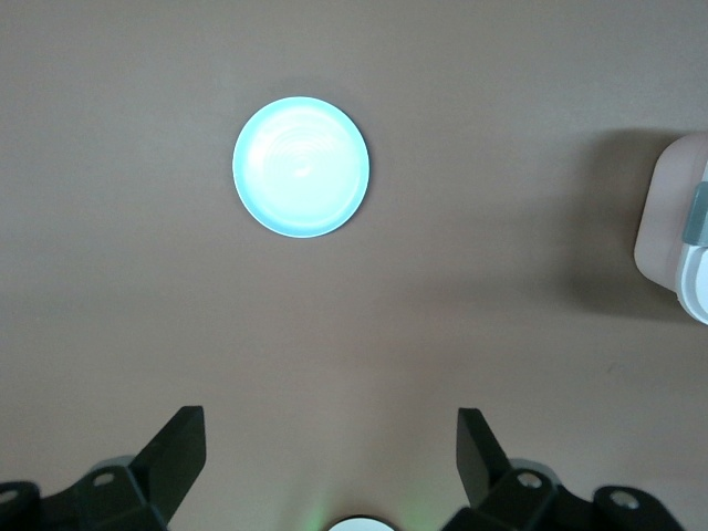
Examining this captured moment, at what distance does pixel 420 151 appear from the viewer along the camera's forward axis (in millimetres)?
578

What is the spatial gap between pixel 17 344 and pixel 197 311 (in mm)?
305

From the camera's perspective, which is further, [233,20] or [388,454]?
[388,454]

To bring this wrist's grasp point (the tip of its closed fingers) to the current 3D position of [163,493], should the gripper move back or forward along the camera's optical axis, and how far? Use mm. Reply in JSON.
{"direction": "back", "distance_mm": 44}

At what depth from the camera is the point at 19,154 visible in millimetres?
606

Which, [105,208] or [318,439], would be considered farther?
[318,439]

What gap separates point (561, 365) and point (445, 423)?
196 millimetres

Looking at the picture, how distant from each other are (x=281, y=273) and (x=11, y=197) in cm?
41.1

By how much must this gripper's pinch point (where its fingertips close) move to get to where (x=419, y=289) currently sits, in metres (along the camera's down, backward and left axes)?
(-0.035, -0.457, -0.100)

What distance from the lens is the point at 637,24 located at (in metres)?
0.530

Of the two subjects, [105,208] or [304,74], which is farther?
[105,208]

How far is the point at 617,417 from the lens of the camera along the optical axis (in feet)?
2.134

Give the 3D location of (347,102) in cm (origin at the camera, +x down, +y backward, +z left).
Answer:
(-22.3, -56.8, 1.3)

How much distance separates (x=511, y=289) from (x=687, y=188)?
0.235m

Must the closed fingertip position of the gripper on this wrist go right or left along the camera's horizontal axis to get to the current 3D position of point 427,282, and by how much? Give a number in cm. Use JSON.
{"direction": "right", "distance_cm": 11.1}

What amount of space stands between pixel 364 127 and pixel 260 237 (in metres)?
0.211

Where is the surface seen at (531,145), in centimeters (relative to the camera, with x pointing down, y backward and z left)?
(-16.6, -56.9, -23.2)

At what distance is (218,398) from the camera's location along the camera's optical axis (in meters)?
0.678

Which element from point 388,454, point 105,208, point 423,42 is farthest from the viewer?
point 388,454

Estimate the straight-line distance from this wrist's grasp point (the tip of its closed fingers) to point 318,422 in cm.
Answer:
54.7

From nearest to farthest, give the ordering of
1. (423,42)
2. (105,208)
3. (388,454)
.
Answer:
(423,42)
(105,208)
(388,454)

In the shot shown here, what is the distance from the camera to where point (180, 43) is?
562 mm

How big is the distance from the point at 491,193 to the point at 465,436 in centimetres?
49.7

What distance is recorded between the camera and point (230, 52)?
0.562m

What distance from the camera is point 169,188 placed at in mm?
607

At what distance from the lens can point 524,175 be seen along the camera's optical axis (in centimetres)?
57.8

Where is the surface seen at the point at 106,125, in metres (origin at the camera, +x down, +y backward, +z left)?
(-0.201, -0.591, 0.349)
